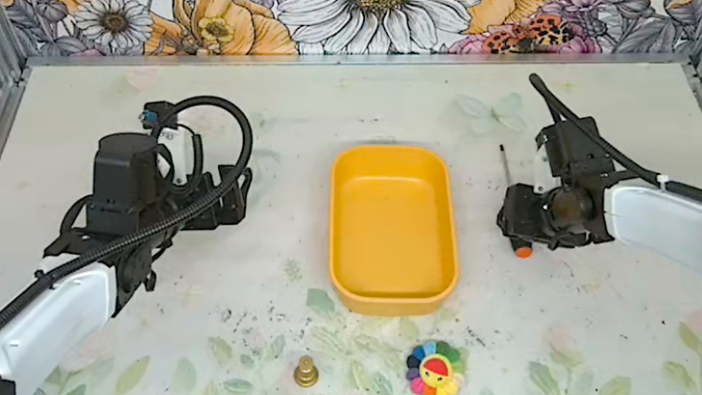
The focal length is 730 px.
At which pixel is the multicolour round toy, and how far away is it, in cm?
(435, 372), 88.5 cm
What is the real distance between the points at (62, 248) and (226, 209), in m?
0.21
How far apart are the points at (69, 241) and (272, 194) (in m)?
0.44
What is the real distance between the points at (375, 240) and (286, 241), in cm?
12.3
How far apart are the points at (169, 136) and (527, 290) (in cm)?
51.0
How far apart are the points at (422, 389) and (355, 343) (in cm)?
10.0
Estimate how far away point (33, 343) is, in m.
0.52
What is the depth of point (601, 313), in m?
0.95
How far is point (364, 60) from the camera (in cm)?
128.5
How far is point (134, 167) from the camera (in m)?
0.69
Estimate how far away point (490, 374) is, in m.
0.90
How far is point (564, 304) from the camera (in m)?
0.96
